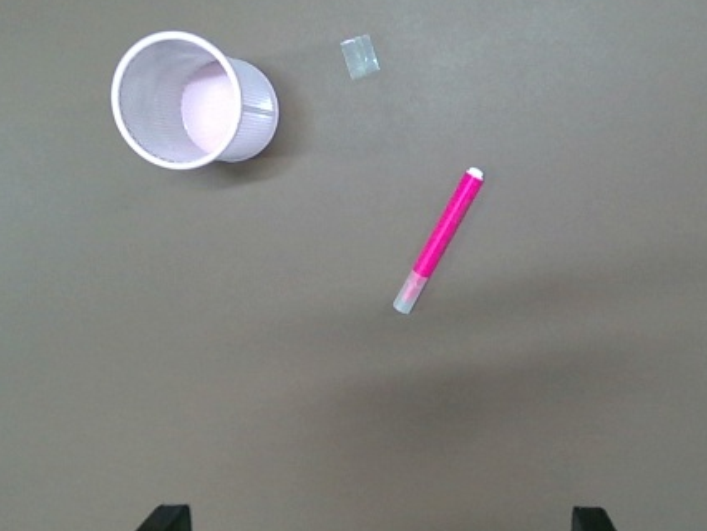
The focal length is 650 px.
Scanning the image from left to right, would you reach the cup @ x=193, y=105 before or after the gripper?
Before.

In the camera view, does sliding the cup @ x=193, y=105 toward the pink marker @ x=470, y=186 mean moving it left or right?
Right.

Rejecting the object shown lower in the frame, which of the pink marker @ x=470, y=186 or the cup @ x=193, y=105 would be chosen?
The cup.

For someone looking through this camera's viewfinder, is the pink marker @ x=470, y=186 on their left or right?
Right.

